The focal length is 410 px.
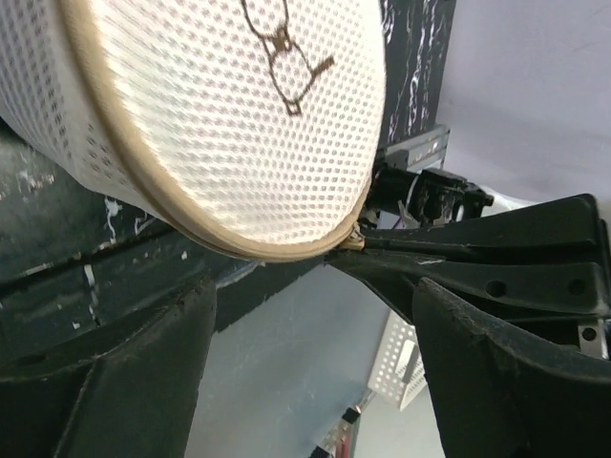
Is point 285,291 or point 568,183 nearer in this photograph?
point 285,291

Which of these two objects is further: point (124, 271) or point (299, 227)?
point (124, 271)

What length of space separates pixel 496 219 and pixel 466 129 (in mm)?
593

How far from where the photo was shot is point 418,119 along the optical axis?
644 mm

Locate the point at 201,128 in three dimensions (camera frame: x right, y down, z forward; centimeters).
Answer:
(-3.3, -3.2, 13.5)

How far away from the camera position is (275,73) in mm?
156

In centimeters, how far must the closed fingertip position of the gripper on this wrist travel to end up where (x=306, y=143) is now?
6.0

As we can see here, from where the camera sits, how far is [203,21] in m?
0.131

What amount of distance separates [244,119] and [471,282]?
0.125 meters

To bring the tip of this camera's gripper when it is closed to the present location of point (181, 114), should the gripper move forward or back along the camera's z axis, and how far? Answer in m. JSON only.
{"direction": "back", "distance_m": 0.021}

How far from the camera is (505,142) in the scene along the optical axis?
0.701m

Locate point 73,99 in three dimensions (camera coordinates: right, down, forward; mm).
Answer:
(-65, -36, 117)

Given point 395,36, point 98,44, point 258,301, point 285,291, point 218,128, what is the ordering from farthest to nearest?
point 395,36 > point 285,291 > point 258,301 > point 218,128 > point 98,44

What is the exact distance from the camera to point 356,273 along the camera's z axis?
21.0cm

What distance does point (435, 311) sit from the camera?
11.8 cm

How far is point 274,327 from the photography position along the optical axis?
472 mm

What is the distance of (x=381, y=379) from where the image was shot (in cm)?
81.4

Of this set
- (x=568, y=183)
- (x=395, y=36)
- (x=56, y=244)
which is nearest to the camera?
(x=56, y=244)

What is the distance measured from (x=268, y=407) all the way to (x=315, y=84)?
452mm

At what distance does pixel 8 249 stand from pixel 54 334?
2.61 inches

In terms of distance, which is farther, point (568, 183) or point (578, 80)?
point (568, 183)

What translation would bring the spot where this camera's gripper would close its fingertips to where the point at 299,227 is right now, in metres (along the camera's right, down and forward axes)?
(-0.005, -0.020, 0.021)

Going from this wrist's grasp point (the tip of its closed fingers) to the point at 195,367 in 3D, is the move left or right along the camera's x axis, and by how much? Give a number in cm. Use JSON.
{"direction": "left", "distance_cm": 3.6}

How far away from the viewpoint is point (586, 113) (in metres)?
0.616

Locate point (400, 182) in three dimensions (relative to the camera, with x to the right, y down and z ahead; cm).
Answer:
(12.3, -6.0, 53.0)

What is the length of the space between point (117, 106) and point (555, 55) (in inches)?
27.71

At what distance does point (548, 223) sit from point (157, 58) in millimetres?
179
